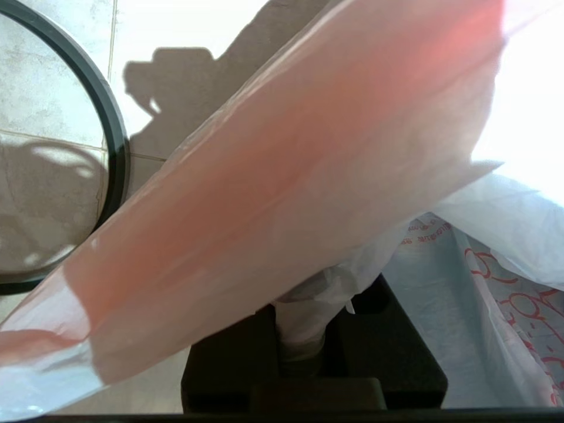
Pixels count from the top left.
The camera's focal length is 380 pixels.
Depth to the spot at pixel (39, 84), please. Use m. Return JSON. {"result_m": 0.285}
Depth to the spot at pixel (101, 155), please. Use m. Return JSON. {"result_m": 0.306}
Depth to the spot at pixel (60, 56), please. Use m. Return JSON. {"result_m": 0.280}
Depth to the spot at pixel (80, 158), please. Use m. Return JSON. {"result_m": 0.305}
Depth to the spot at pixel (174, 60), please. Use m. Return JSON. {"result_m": 0.291}
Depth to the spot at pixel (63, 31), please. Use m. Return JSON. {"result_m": 0.276}
